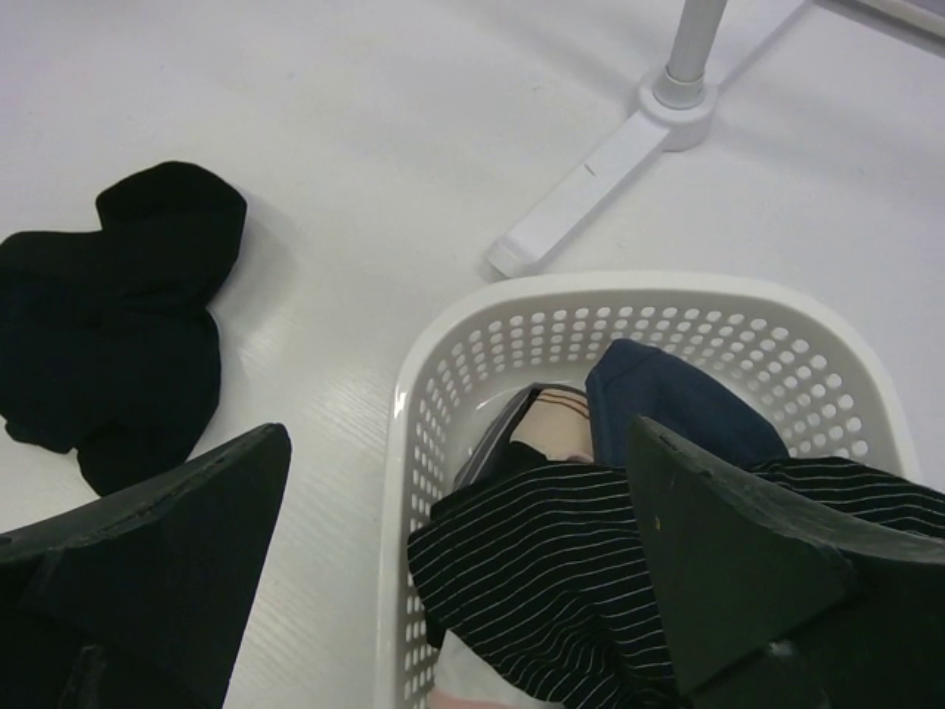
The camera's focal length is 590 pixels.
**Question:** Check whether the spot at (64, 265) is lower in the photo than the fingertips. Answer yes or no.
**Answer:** no

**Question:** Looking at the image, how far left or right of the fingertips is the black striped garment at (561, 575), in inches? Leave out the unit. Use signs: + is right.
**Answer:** +1.4

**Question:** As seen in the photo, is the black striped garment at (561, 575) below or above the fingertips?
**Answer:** below

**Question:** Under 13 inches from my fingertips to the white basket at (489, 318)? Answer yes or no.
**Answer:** yes

